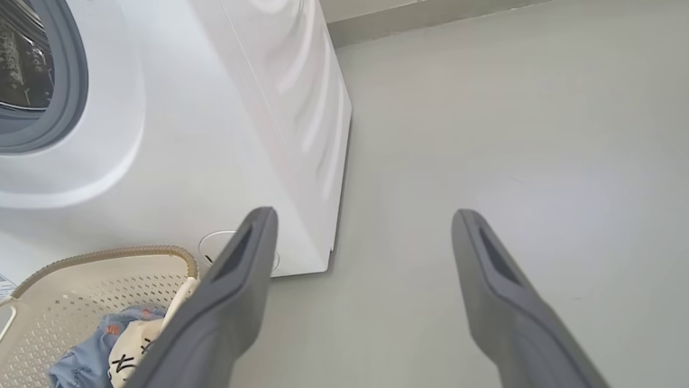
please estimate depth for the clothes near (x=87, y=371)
54.4 centimetres

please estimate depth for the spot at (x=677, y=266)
51.7 centimetres

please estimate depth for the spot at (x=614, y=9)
97.0 centimetres

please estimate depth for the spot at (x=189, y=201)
55.1 centimetres

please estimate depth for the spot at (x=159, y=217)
57.8 centimetres

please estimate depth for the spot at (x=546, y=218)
62.3 centimetres

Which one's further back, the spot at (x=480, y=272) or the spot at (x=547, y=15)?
The spot at (x=547, y=15)

